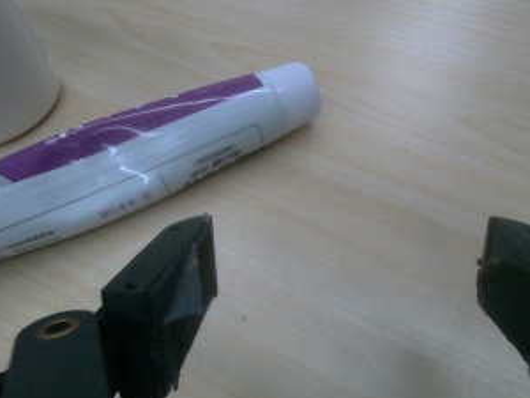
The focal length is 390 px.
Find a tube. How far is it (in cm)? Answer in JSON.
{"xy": [85, 177], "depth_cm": 13.9}
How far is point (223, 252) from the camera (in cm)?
15.1
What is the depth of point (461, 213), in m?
0.161
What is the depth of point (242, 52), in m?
0.221
